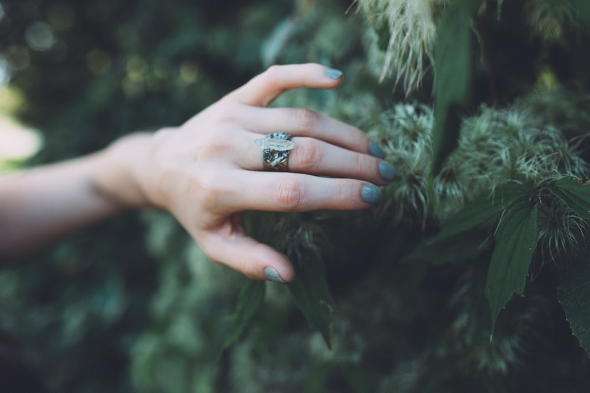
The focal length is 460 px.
> Do you know how wide the ring at 275,151 is (mm)?
21 mm
> What is the longest dimension of the green leaf at 511,256 (mm)?
70 mm
> Between the ring at 275,151 and the green leaf at 511,256, how far is it (mm)?
138 mm
